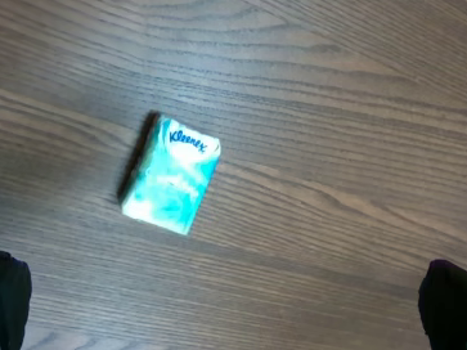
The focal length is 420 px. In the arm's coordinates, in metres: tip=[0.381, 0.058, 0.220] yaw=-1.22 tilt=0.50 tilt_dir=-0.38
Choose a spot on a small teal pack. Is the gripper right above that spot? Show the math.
Small teal pack: pixel (165, 192)
Spot straight below the gripper: (113, 146)
Offset right in the image ≈ 0.032 m
Offset up in the image ≈ -0.030 m
Image right, in the arm's axes = (cos(yaw), sin(yaw)) = (cos(-1.22), sin(-1.22)) = (0.344, -0.939)
Image up, in the arm's axes = (-sin(yaw), cos(yaw)) = (0.939, 0.344)
Move = offset right × image right + offset up × image up = 0.032 × (0.344, -0.939) + (-0.030) × (0.939, 0.344) = (-0.017, -0.040) m
Goal = tip + move = (0.381, 0.058) + (-0.017, -0.040) = (0.364, 0.018) m
Distance to move = √((-0.017)² + (-0.040)²) = 0.043 m
Lined up (within 0.02 m)? 0.043 ≥ 0.02, so no
